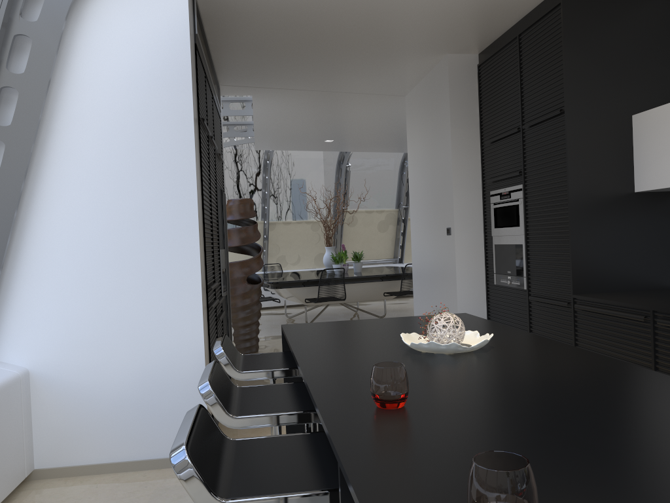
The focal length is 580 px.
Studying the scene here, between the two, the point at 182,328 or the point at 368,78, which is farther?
the point at 368,78

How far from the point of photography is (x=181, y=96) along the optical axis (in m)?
3.37

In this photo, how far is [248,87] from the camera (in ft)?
19.6

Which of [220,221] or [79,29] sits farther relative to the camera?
[220,221]

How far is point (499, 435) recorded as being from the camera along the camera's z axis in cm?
121

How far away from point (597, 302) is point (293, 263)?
28.9 feet

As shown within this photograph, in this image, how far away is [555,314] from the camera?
408cm

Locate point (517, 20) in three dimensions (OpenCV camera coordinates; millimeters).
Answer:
(1392, -1762, 4433)

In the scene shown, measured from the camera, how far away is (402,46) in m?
4.91

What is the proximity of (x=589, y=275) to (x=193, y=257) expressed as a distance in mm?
2564

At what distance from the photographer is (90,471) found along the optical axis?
3320 mm

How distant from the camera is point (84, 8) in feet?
10.8

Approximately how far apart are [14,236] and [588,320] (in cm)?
348

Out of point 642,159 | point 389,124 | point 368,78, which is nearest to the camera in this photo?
point 642,159

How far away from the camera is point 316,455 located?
1.45 meters

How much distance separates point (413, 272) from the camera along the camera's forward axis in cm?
663

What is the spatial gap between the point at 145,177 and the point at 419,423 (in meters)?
2.55

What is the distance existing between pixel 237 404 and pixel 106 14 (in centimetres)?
252

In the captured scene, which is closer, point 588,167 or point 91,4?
point 91,4

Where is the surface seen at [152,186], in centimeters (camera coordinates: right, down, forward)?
(-106, -37, 336)

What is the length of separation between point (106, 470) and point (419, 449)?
109 inches

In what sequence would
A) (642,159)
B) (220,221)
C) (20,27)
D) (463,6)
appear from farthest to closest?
(220,221) → (463,6) → (642,159) → (20,27)

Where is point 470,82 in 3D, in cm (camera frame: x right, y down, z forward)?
(122, -152, 521)
